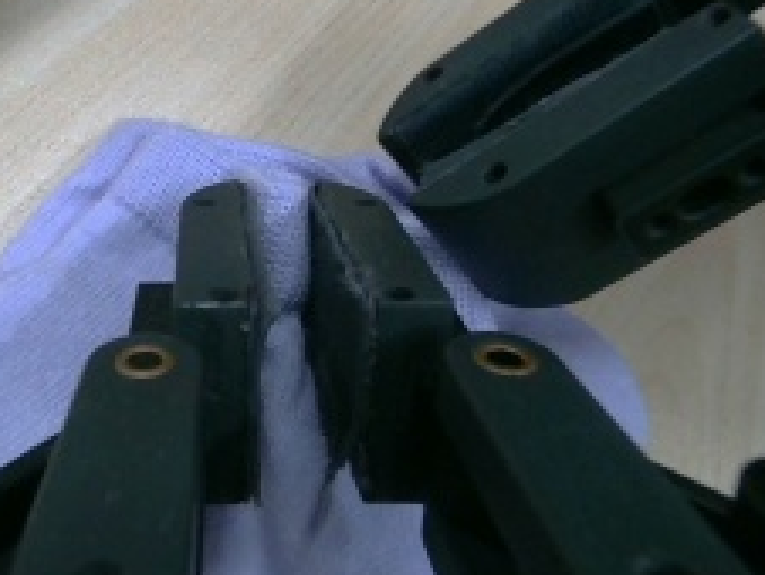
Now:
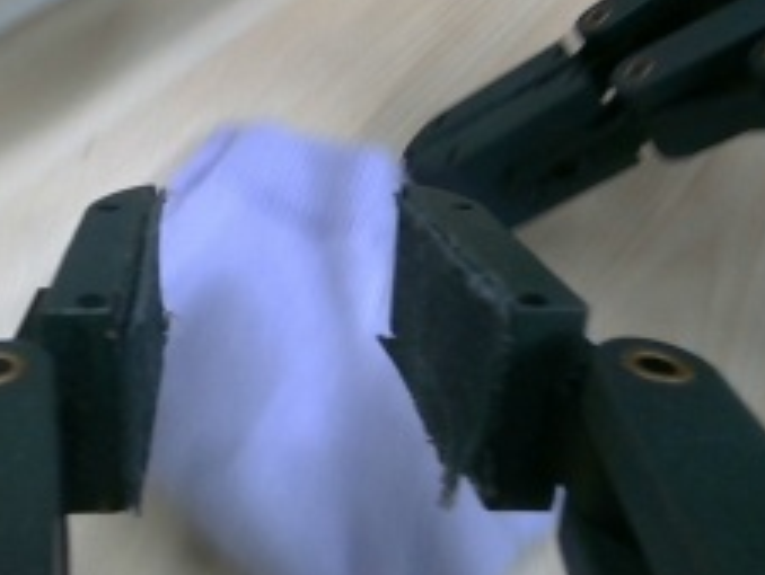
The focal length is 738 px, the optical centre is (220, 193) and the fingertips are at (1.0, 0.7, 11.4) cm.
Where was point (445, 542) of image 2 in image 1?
out of view
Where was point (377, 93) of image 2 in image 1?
[320, 63]
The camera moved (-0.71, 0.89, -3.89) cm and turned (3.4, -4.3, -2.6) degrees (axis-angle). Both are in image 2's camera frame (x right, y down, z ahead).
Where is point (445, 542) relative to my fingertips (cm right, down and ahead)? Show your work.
Same point in image 1: out of view, so can't triangulate
Estimated depth ≈ 11.0 cm
Right of the camera = (x − centre x) × depth ÷ focal length = (445 − 220) × 11.0 ÷ 738 = 3.4 cm
Down from the camera = (y − centre y) × depth ÷ focal length = (542 − 193) × 11.0 ÷ 738 = 5.2 cm
From the fingertips = (right, down, depth) − fingertips = (3.4, 5.2, 11.0) − (1.0, 0.7, 11.4) = (2.4, 4.5, -0.4) cm
Is that point where the fingertips would close? no
